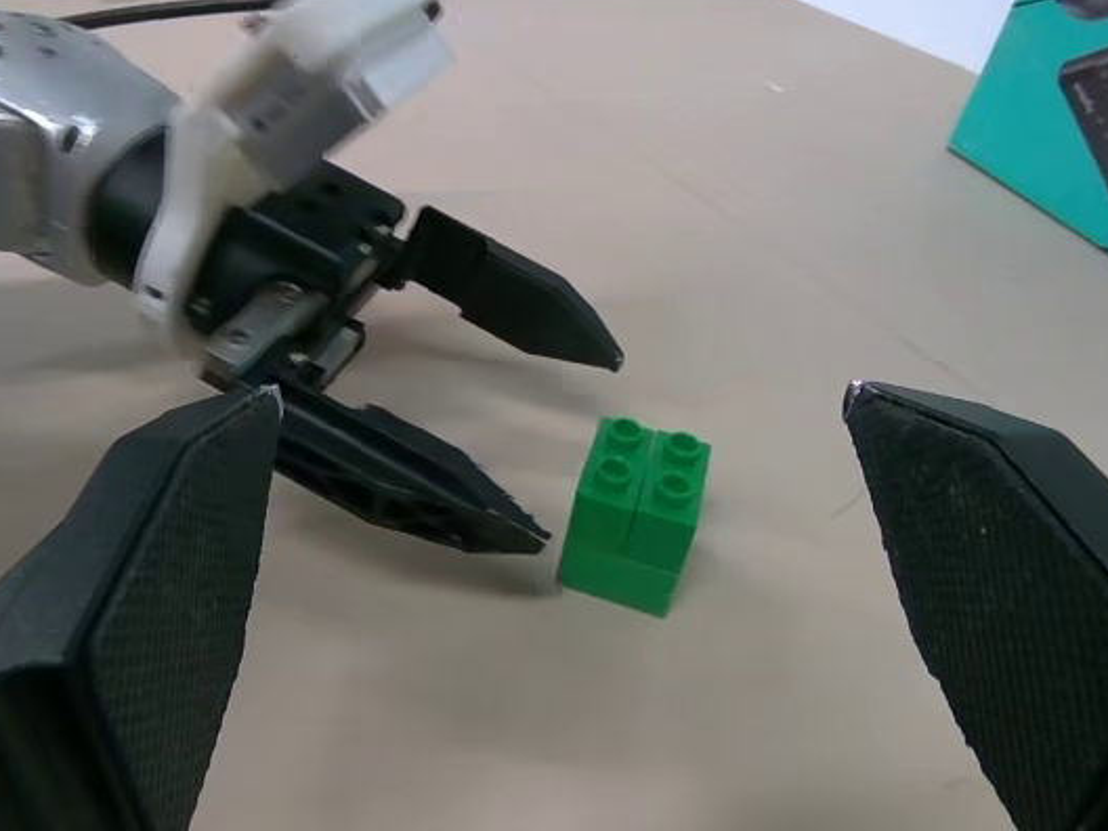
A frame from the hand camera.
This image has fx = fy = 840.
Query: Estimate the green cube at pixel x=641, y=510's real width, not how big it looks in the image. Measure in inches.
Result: 1.1 inches
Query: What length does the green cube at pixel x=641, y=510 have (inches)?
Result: It's about 1.8 inches long.
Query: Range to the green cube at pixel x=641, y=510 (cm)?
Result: 19.5 centimetres, roughly.
